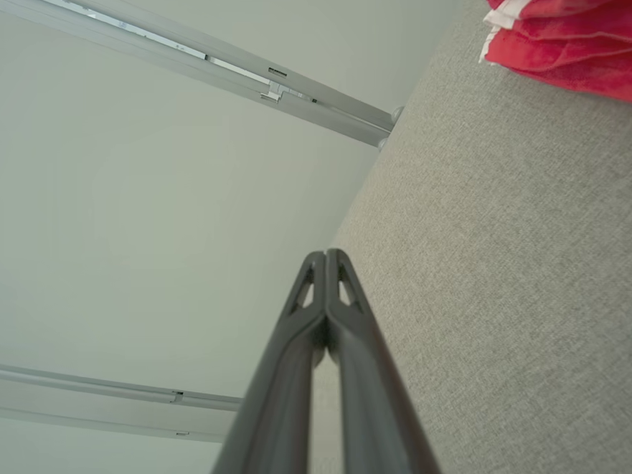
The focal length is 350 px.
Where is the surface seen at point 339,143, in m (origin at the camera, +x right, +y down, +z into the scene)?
(0.047, -0.184, 0.697)

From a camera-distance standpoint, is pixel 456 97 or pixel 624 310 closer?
pixel 624 310

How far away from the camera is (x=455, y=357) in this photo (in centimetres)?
21.4

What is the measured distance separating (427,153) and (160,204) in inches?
22.81

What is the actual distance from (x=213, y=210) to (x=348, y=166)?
0.299 meters

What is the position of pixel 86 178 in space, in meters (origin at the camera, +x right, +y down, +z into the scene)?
(-0.440, -0.113, 0.665)

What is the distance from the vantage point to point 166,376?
40.30 inches

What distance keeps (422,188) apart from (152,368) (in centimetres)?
97.9

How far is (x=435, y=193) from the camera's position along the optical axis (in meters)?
0.287

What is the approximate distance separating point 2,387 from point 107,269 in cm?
53.9

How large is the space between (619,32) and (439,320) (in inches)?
6.87

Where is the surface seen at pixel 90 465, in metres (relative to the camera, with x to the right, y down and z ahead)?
(-0.591, 0.600, 0.900)

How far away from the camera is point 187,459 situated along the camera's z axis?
0.985 m

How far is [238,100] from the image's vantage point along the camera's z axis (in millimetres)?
633

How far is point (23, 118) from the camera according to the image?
0.591m

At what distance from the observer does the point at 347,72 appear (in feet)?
2.025

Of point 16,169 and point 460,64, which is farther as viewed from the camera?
point 16,169

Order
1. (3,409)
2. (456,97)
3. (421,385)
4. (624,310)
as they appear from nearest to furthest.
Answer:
(624,310) < (421,385) < (456,97) < (3,409)

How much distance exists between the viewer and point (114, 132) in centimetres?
62.7

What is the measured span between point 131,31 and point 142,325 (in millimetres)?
674

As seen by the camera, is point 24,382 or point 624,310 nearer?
point 624,310

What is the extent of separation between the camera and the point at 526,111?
0.709 ft

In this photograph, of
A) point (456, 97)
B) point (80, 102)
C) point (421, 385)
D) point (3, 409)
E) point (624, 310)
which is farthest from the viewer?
point (3, 409)
